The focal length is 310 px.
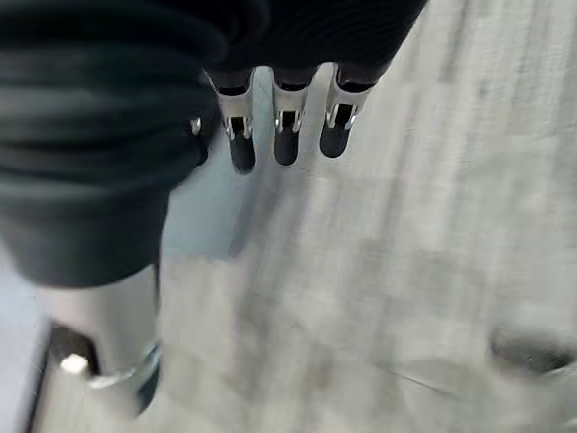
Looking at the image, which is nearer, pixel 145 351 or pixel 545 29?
pixel 145 351

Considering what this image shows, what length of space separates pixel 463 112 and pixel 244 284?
547 mm

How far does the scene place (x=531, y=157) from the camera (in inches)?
22.54

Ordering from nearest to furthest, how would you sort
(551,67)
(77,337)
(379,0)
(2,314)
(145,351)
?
(379,0) < (77,337) < (145,351) < (551,67) < (2,314)

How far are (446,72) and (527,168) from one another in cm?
22.7

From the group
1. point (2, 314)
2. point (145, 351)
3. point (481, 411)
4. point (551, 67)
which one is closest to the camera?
point (145, 351)

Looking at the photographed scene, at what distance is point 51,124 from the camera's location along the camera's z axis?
0.144 ft

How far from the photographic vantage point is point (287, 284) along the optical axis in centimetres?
67.6

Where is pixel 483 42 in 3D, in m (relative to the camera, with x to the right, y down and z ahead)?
(0.356, -0.319, 0.634)

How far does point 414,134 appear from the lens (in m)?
0.639

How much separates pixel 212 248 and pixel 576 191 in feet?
2.119

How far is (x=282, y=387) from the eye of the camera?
0.648 m

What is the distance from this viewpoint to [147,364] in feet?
0.462

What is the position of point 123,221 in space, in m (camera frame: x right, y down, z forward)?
(-0.033, 0.001, 0.061)

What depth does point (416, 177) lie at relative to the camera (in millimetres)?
625

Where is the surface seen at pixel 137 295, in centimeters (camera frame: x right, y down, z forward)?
(-4.4, 2.3, 8.7)

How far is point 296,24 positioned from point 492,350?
639mm

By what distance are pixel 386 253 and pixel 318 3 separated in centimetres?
59.6

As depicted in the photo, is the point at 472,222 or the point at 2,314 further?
the point at 2,314

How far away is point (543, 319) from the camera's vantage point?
0.531 meters

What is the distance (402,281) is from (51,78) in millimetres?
628

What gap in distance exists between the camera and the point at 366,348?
0.607 meters
